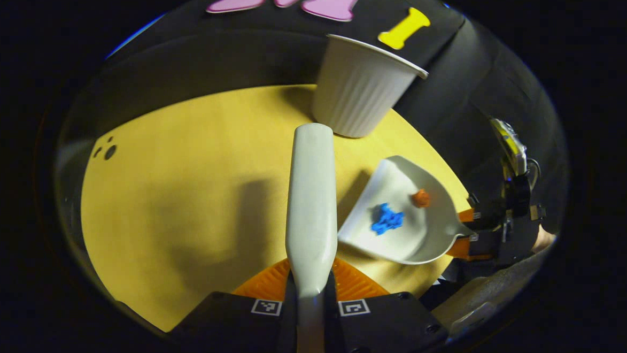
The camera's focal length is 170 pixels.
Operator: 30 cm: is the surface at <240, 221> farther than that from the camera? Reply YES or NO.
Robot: NO
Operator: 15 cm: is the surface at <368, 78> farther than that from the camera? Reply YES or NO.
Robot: YES
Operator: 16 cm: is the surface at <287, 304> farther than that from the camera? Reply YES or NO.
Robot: NO
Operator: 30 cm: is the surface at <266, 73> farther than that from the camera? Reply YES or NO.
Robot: YES
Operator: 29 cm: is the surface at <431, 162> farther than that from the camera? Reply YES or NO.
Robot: YES
